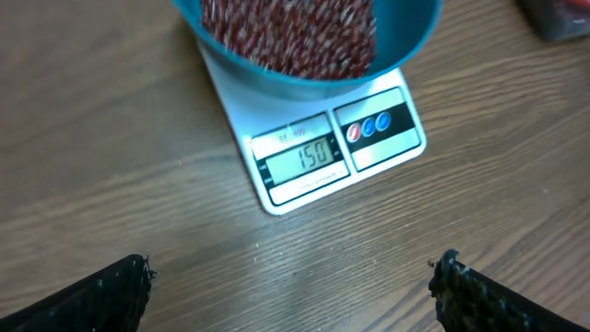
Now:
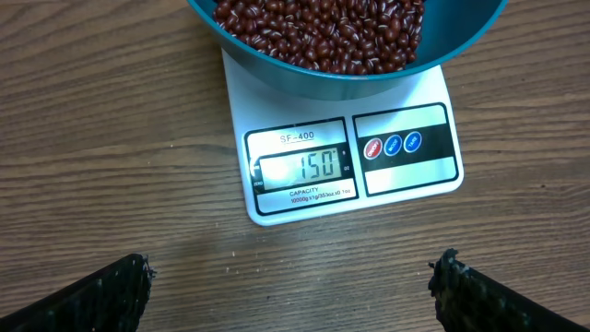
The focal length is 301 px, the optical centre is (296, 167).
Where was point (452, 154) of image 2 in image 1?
[413, 125]
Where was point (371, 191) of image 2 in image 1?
[359, 167]
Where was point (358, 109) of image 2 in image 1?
[336, 103]
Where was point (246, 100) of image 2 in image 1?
[242, 111]
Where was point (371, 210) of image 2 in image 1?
[360, 183]
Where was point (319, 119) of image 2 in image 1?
[306, 116]
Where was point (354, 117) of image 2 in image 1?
[334, 110]
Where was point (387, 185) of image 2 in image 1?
[370, 160]
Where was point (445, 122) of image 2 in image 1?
[403, 101]
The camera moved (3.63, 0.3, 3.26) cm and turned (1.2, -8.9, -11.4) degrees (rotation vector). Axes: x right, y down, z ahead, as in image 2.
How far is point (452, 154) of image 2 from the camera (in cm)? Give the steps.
Same point in image 1: (413, 125)
Lens distortion: small
With the camera's turn undone = (413, 125) rotated by (-1.2, 8.9, 11.4) degrees = (476, 159)
Parallax in x = 476 - 452 = 24 px
Pixels from centre = 476 - 296 = 180 px
Depth = (focal length · move right - pixels from centre · move ahead) / parallax = (301 · 3.63 - 180 · 3.26) / 24 = (1092.63 - 586.8) / 24 = 505.83 / 24 = 21.1 cm
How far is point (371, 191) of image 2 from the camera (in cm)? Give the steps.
Same point in image 1: (359, 167)
Lens distortion: small
With the camera's turn undone = (359, 167) rotated by (-1.2, 8.9, 11.4) degrees = (408, 191)
Parallax in x = 408 - 371 = 37 px
Pixels from centre = 408 - 296 = 112 px
Depth = (focal length · move right - pixels from centre · move ahead) / parallax = (301 · 3.63 - 112 · 3.26) / 37 = (1092.63 - 365.12) / 37 = 727.51 / 37 = 19.7 cm
